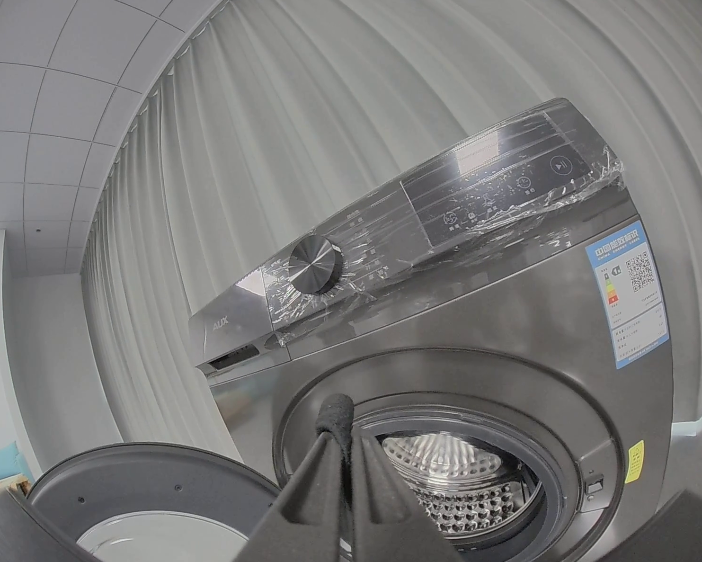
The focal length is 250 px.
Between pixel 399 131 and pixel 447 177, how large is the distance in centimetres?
58.8

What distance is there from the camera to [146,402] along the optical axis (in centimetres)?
143.9

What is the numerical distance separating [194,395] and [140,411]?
1.222 meters

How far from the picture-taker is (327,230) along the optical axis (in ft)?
0.846

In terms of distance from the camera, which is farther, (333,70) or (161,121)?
(161,121)

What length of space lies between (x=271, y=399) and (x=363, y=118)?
0.811 m

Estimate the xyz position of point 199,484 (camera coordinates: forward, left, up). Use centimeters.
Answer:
(21.7, 19.2, -25.6)

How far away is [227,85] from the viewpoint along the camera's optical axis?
36.67 inches

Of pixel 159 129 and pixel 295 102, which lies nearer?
pixel 295 102

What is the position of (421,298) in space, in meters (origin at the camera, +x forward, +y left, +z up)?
(0.214, -0.062, -0.015)

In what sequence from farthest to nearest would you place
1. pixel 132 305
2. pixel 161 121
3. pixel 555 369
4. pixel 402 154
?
pixel 132 305 > pixel 161 121 > pixel 402 154 > pixel 555 369

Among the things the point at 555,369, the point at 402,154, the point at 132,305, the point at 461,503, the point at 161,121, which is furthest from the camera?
the point at 132,305

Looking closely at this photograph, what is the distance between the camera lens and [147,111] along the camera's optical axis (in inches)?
55.13

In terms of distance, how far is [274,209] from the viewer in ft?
2.770

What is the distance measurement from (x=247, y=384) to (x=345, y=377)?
16.1 cm

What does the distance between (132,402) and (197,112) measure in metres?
2.435

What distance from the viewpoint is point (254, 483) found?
0.261 m

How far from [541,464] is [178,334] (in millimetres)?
1433

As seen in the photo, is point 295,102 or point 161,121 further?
point 161,121

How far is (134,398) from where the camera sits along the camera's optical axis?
158.1 centimetres

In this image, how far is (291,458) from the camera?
0.990 feet

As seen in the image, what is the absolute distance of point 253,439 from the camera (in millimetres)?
326

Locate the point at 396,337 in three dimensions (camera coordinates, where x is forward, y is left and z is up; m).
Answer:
(0.226, -0.043, -0.053)
